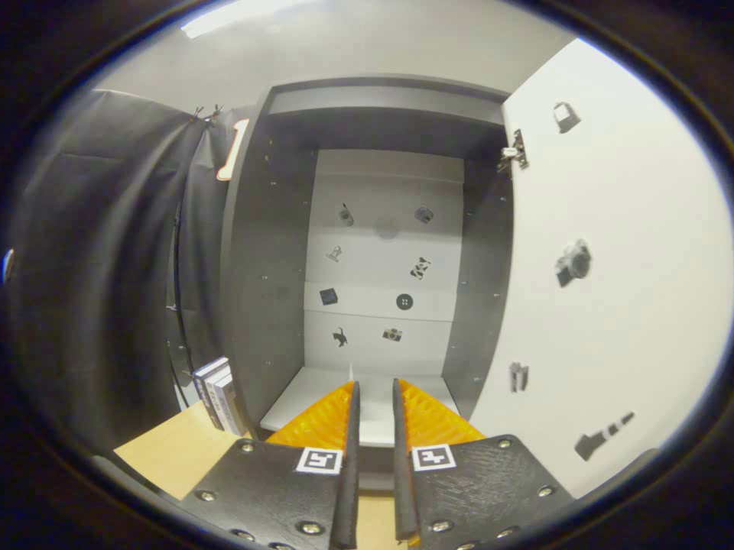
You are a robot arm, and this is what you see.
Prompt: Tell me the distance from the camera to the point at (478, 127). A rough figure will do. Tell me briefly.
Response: I'd estimate 29 cm.

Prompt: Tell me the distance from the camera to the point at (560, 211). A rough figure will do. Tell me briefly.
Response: I'd estimate 18 cm.

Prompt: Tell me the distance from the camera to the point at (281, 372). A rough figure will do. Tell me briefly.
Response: I'd estimate 43 cm.

